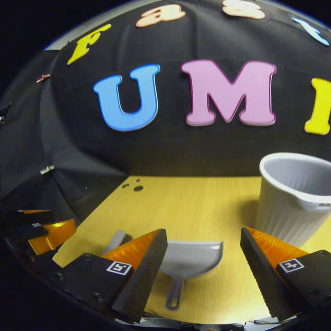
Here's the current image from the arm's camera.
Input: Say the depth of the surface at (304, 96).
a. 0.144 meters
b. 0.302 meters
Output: b. 0.302 meters
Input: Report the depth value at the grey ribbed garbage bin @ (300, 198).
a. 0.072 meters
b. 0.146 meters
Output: b. 0.146 meters
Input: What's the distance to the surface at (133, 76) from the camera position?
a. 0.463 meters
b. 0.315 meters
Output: a. 0.463 meters
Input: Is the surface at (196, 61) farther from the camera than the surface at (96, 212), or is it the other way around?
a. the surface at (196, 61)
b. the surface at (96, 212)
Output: b. the surface at (96, 212)
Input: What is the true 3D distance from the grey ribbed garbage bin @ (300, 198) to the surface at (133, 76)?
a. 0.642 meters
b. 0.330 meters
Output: a. 0.642 meters
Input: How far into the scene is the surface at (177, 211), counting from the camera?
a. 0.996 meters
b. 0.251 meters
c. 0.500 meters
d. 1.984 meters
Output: c. 0.500 meters
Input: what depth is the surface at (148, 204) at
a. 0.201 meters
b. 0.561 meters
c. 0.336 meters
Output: b. 0.561 meters
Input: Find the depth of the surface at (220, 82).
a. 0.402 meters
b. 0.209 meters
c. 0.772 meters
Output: a. 0.402 meters
